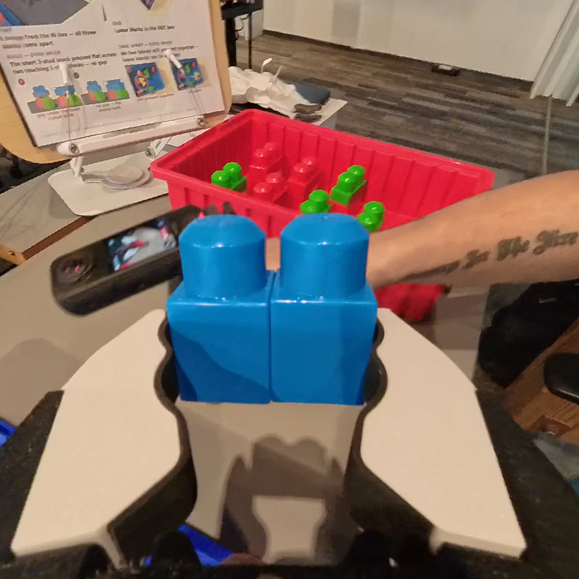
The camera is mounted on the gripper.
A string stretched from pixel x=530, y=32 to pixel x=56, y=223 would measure 5.185 m.
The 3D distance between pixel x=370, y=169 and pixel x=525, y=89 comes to 4.882 m.
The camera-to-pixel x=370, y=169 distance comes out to 0.651 m.
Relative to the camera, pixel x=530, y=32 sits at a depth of 4.256 m.
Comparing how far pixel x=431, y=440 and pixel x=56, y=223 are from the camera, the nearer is pixel x=431, y=440.
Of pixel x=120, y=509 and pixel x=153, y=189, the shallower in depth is pixel x=120, y=509.
